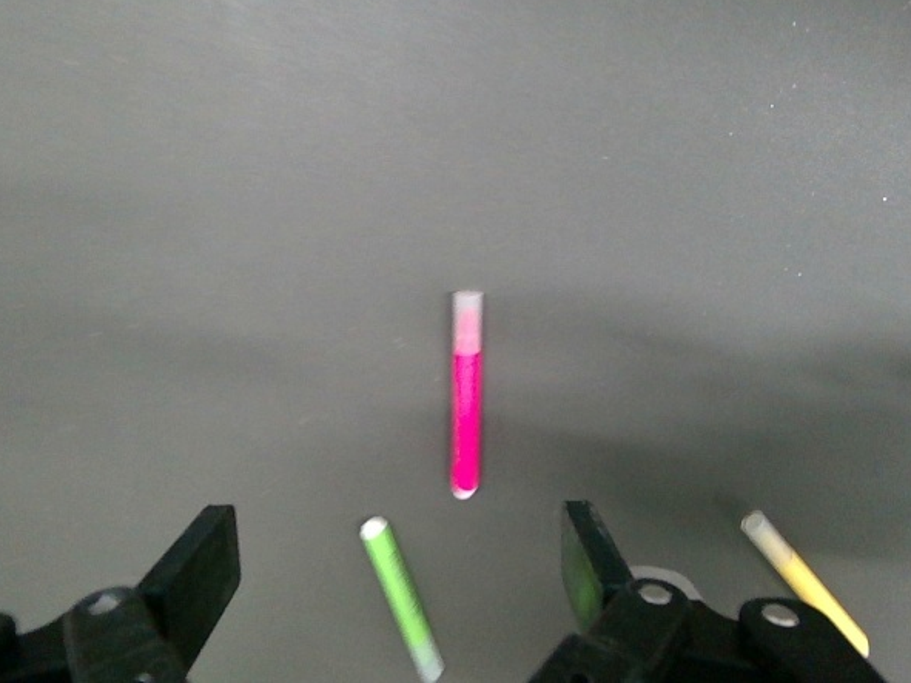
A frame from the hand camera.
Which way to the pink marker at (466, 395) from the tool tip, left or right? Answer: right
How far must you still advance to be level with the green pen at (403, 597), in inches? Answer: 9
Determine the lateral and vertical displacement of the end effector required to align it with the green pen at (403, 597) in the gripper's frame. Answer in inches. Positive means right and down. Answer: -1, 6
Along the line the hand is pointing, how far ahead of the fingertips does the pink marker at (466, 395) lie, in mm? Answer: 196
